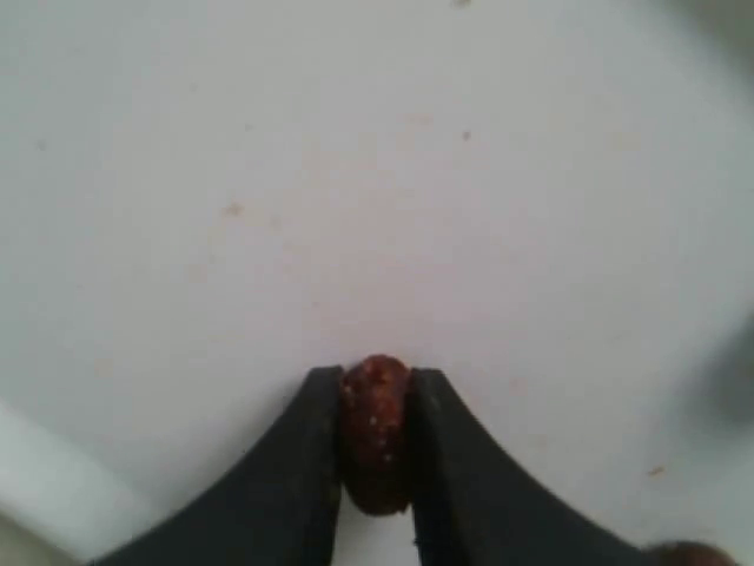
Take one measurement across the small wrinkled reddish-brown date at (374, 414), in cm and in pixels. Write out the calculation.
Physical size ≈ 2.9 cm
Endpoints: (374, 355), (374, 514)
Size in pixels = 514 − 355 = 159 px
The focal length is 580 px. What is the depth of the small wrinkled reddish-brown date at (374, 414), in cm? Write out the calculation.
Depth = focal length × physical size / size in pixels = 580 × 2.9 / 159 = 10.6 cm
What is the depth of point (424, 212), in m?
0.118
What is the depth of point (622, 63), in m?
0.108
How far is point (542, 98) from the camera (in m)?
0.111
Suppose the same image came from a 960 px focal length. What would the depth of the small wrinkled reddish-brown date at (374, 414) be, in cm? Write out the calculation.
Depth = focal length × physical size / size in pixels = 960 × 2.9 / 159 = 17.5 cm
